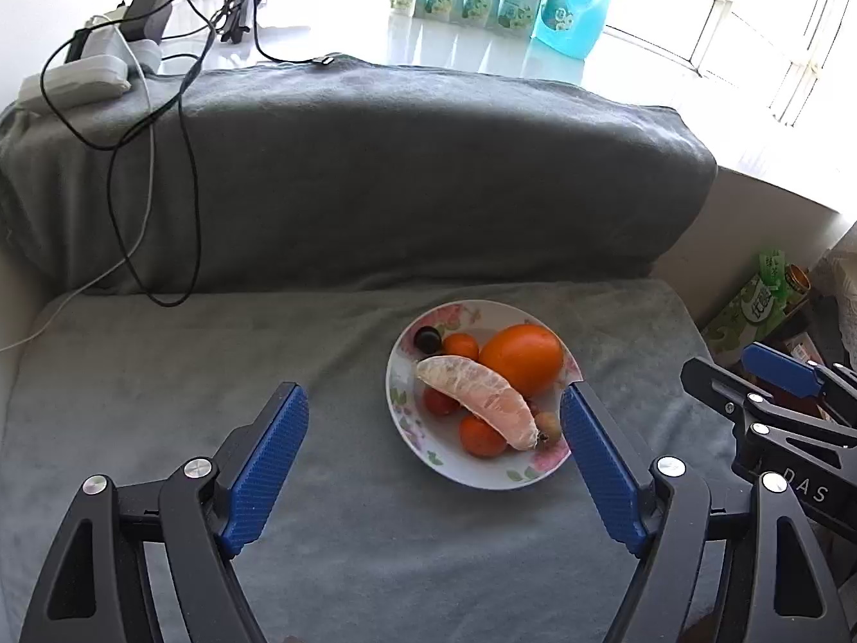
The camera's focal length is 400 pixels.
From the viewpoint of someone looking out from the camera, is the blue bottle at <572, 18> on their right or left?
A) left
B) right
Answer: B)
Shifting my gaze from the blue bottle at <572, 18> to the dark round fruit at <426, 340> in this shot, do my eyes move left or right?
A) right
B) left
Answer: B)
Would the blue bottle at <572, 18> take up more of the picture if it were relocated to the dark round fruit at <426, 340>'s position?
A) yes
B) no
Answer: A)
